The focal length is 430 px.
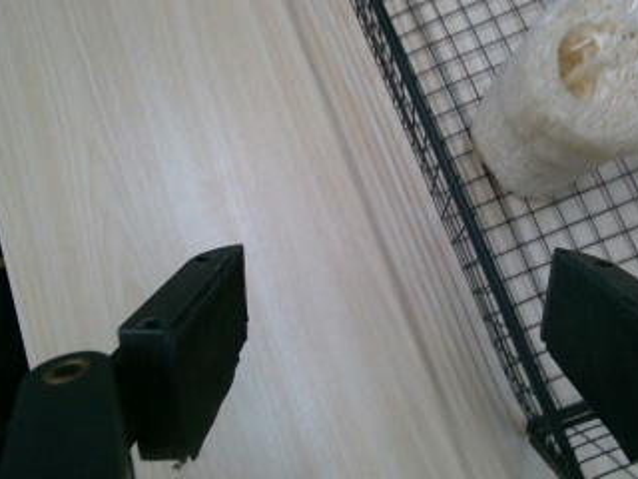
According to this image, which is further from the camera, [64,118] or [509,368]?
[64,118]

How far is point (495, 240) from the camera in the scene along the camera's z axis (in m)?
0.213

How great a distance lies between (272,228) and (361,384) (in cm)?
9.4

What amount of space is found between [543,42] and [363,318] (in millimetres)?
144

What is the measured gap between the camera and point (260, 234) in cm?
23.8

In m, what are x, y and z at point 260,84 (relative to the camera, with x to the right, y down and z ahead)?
(-0.033, -0.088, 0.251)

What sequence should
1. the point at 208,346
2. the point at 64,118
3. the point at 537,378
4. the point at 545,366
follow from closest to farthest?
1. the point at 208,346
2. the point at 537,378
3. the point at 545,366
4. the point at 64,118

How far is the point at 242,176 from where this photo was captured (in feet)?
0.803

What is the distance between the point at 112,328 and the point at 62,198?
0.083 meters

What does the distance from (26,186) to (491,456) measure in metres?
0.297

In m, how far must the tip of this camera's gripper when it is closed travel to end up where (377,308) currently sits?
0.113

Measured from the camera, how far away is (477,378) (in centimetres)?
20.6

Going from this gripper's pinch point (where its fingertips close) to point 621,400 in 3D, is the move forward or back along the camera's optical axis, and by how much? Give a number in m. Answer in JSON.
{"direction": "back", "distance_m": 0.041}

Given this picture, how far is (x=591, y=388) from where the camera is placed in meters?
0.079

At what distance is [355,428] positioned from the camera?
0.700 ft

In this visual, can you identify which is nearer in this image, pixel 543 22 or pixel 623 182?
pixel 543 22

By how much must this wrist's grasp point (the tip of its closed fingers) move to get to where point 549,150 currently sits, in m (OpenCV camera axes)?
(0.070, -0.042, 0.047)

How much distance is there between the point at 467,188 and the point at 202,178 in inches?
5.73

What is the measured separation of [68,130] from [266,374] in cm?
18.7

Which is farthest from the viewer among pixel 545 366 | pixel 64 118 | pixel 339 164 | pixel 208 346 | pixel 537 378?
pixel 64 118

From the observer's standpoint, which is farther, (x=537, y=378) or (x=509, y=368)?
(x=509, y=368)

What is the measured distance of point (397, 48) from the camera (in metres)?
0.152

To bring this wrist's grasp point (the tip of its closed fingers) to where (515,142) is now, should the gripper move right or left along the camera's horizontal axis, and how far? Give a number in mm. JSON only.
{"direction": "right", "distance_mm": 63}

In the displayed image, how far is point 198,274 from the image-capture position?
0.086 metres

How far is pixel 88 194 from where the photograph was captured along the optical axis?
0.856ft

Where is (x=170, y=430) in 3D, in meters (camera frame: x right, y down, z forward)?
(-0.024, 0.030, 0.071)

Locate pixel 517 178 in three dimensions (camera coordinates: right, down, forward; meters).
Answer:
(0.092, -0.028, 0.193)
